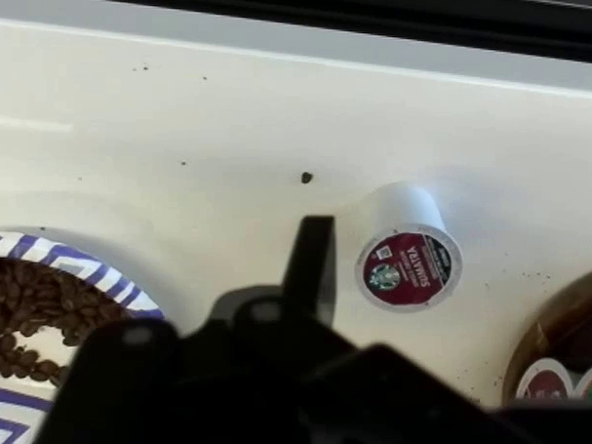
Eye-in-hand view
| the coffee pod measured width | 1.8 in |
